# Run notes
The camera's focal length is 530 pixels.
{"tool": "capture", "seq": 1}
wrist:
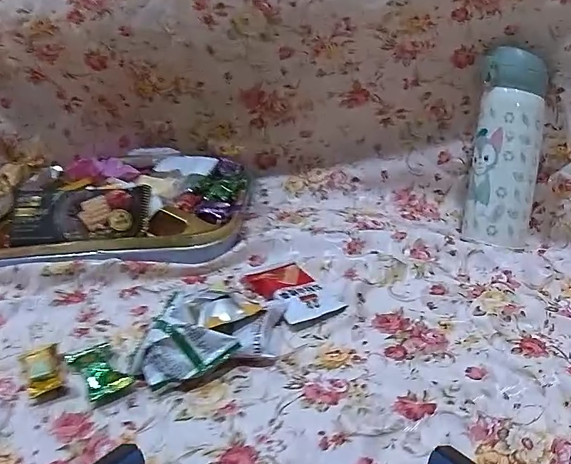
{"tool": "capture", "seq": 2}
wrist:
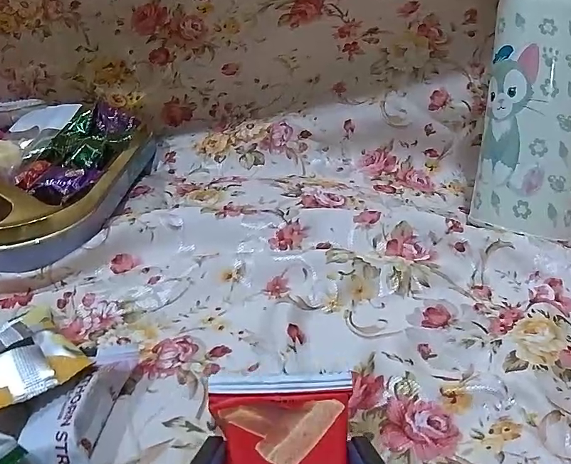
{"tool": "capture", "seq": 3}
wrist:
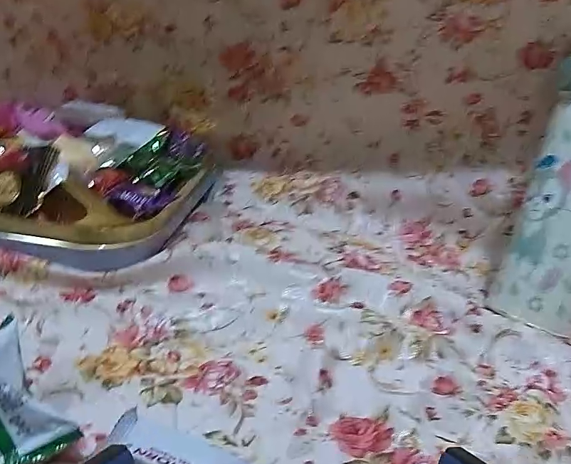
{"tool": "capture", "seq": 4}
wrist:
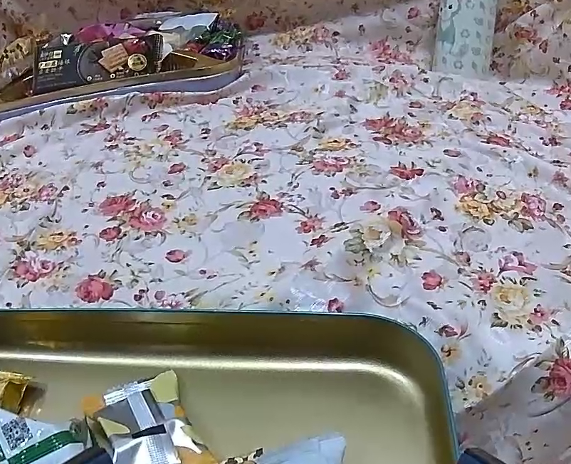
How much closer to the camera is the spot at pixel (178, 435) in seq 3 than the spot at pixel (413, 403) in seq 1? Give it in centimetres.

12.1 centimetres.

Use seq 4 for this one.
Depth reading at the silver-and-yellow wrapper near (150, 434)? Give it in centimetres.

21.8 centimetres.

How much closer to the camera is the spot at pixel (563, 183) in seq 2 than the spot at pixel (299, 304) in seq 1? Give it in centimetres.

11.8 centimetres.

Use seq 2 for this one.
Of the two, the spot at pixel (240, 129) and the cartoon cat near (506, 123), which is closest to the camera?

The cartoon cat near (506, 123).

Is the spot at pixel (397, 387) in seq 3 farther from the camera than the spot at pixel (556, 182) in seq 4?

No.

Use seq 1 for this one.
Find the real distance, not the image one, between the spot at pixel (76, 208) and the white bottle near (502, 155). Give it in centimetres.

39.1 centimetres.

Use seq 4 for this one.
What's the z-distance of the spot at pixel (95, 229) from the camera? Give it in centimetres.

35.7 centimetres.

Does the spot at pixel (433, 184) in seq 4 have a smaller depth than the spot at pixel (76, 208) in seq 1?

Yes.

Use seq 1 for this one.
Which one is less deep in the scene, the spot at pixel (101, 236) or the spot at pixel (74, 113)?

The spot at pixel (101, 236).

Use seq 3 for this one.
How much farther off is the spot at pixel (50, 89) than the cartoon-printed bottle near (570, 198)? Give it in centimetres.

16.0 centimetres.

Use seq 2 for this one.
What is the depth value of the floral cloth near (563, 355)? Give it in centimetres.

19.6 centimetres.

